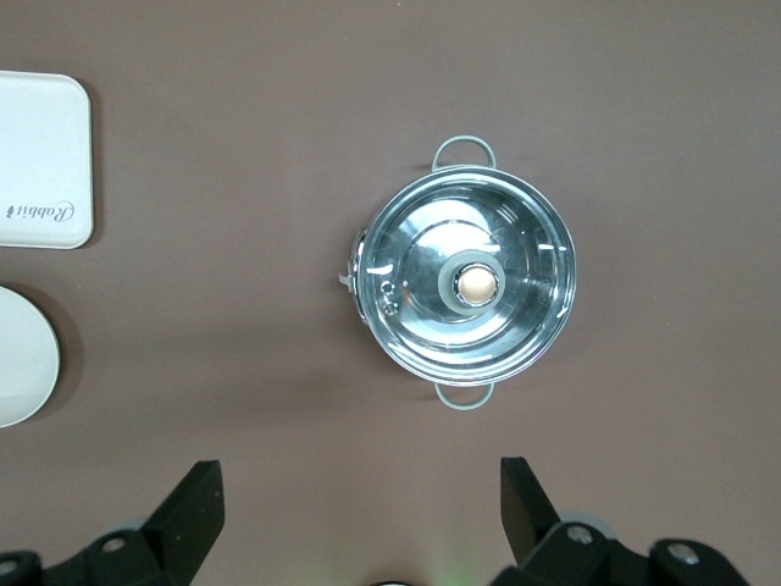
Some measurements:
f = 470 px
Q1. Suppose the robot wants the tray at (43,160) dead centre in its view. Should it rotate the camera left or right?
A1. left

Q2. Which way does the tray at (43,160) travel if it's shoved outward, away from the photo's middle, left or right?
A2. left

